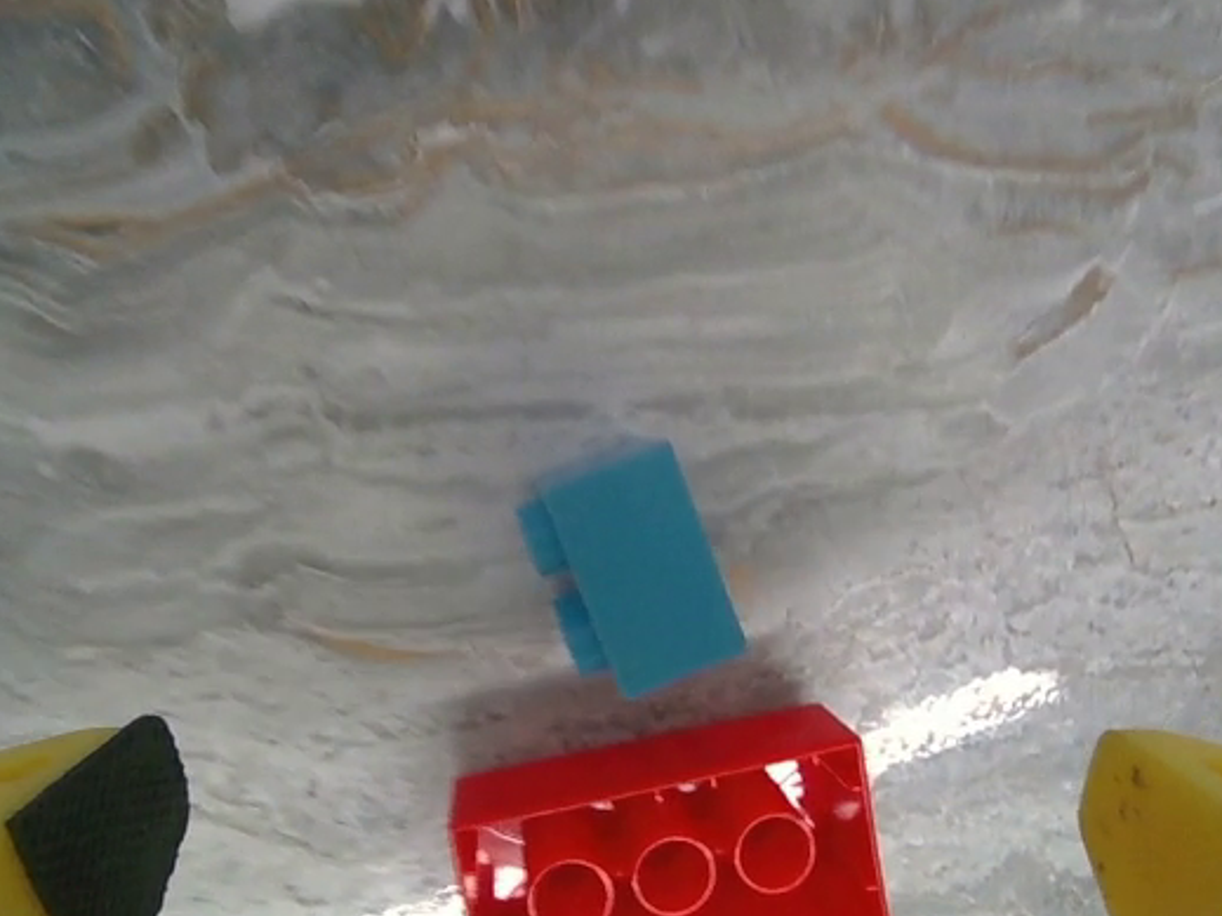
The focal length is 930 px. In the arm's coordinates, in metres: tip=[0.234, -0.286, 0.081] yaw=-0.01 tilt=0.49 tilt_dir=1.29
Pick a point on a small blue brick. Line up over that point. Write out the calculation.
Small blue brick: pixel (634, 568)
Going straight down, the gripper lands at: (584, 689)
Gap right in the image ~ 0.007 m
Gap up in the image ~ 0.018 m
Image right, in the arm's axes = (cos(yaw), sin(yaw)) = (cos(-0.01), sin(-0.01)) = (1.000, -0.010)
Image up, in the arm's axes = (-sin(yaw), cos(yaw)) = (0.010, 1.000)
Move = gap right * image right + gap up * image up = 0.007 * (1.000, -0.010) + 0.018 * (0.010, 1.000) = (0.007, 0.018) m
New position = tip + move = (0.234, -0.286) + (0.007, 0.018) = (0.241, -0.268) m
Length of the move = sqrt(0.007**2 + 0.018**2) = 0.019 m
Lined up to begin with (within 0.02 m)? 0.019 < 0.02, so yes
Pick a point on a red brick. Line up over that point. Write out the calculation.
Red brick: pixel (669, 881)
Going straight down, the gripper lands at: (584, 689)
Gap right in the image ~ 0.014 m
Gap up in the image ~ -0.033 m
Image right, in the arm's axes = (cos(yaw), sin(yaw)) = (cos(-0.01), sin(-0.01)) = (1.000, -0.010)
Image up, in the arm's axes = (-sin(yaw), cos(yaw)) = (0.010, 1.000)
Move = gap right * image right + gap up * image up = 0.014 * (1.000, -0.010) + (-0.033) * (0.010, 1.000) = (0.014, -0.033) m
New position = tip + move = (0.234, -0.286) + (0.014, -0.033) = (0.248, -0.319) m
Length of the move = sqrt(0.014**2 + (-0.033)**2) = 0.036 m
Lined up to begin with (within 0.02 m)? 0.036 >= 0.02, so no
